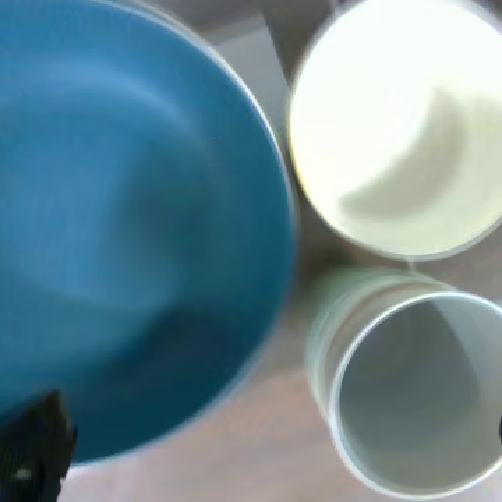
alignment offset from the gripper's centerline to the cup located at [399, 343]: right: 61 mm / down: 86 mm
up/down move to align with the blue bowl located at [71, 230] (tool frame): down: 23 mm
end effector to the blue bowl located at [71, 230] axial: 149 mm
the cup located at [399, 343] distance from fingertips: 171 mm
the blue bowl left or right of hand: left
